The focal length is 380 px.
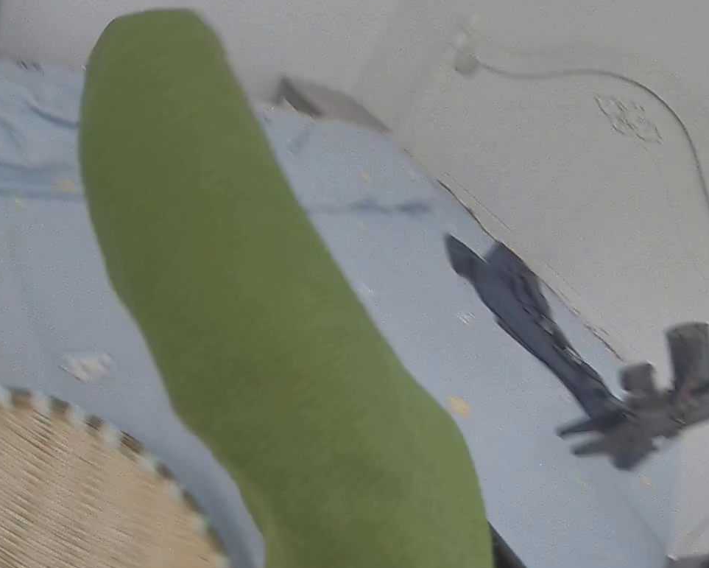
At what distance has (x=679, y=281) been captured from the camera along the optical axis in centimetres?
82.7

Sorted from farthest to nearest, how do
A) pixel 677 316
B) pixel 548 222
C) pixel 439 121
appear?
1. pixel 439 121
2. pixel 548 222
3. pixel 677 316

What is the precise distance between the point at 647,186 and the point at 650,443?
2.891 feet

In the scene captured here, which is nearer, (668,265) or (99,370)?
(99,370)

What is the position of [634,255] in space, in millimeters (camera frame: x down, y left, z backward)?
(-90, -802, -920)

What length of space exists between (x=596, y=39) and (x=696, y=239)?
69.6 cm

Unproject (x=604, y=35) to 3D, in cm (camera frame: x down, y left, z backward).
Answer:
(-79.0, -74.5, -90.3)

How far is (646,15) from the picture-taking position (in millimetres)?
793

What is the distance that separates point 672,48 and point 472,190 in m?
0.809

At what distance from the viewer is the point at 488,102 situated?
48.26 inches

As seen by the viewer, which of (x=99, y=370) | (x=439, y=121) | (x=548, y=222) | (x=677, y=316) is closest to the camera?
(x=99, y=370)

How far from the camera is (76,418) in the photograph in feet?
0.744

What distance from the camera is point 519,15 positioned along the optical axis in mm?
1105

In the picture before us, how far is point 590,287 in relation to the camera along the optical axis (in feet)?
3.367

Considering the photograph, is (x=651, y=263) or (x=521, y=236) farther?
(x=521, y=236)

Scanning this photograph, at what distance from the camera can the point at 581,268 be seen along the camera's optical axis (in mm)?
1043

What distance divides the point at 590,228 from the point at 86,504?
1.247 meters

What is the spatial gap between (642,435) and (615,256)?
2.700 feet

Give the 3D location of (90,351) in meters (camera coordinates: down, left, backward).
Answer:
(0.064, 0.263, -0.342)

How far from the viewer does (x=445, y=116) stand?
4.471ft

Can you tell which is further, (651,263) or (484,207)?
(484,207)

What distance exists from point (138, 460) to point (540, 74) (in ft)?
4.569

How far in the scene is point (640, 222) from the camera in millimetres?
899
